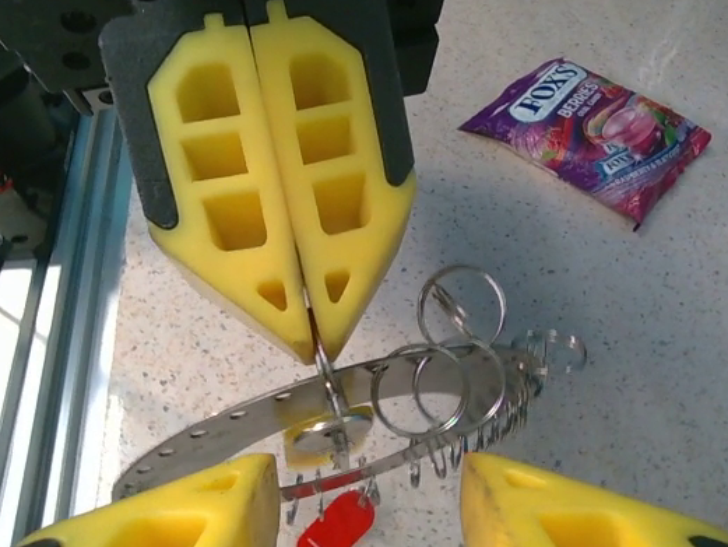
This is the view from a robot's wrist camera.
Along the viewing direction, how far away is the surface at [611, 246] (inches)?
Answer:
16 inches.
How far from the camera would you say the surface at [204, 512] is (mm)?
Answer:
70 millimetres.
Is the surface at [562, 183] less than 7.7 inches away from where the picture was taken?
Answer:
No.
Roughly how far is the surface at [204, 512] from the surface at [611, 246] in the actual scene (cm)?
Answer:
40 centimetres.
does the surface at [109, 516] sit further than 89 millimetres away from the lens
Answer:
No.
